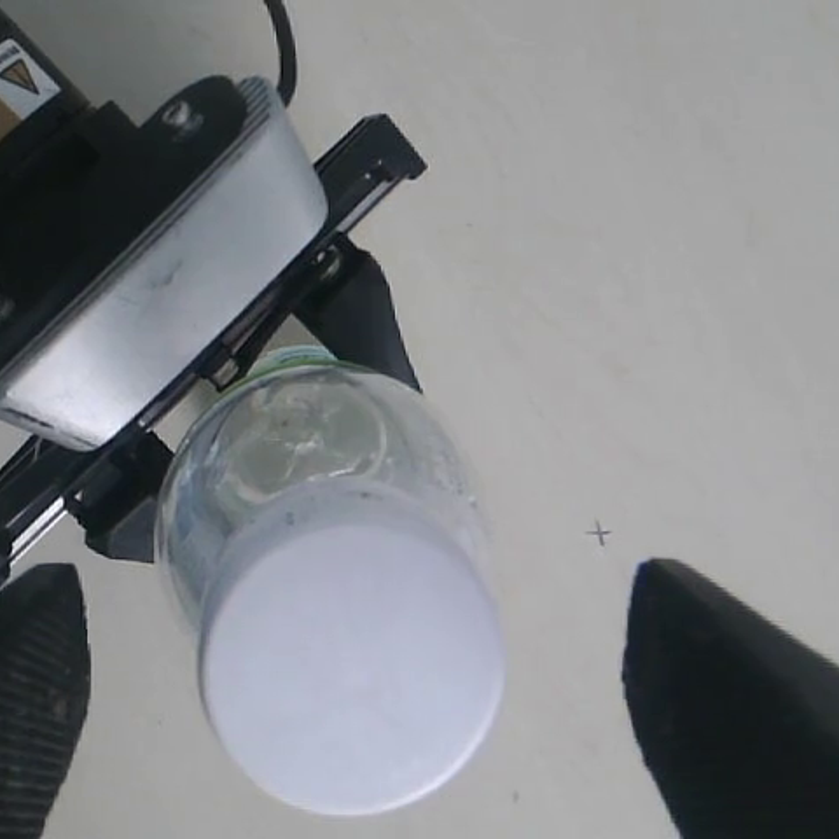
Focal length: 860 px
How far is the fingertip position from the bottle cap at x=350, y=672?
0.9 centimetres
